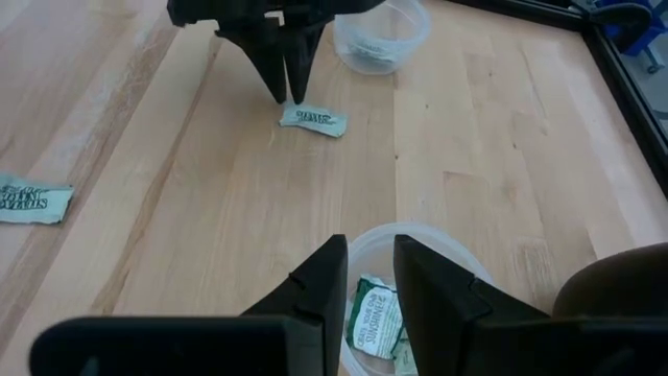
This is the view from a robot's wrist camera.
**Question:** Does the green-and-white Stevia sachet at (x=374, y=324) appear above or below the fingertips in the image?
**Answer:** below

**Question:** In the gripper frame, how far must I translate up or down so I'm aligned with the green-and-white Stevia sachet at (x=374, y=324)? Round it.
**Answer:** 11 cm down

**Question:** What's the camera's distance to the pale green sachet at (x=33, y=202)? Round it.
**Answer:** 23 cm

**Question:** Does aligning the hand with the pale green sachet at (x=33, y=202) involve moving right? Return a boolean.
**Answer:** false

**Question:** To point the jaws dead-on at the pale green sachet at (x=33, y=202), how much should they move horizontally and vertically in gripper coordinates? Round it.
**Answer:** 22 cm left, 3 cm down

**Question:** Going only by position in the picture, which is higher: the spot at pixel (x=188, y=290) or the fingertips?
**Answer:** the fingertips

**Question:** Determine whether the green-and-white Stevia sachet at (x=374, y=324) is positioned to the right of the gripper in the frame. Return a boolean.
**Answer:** true

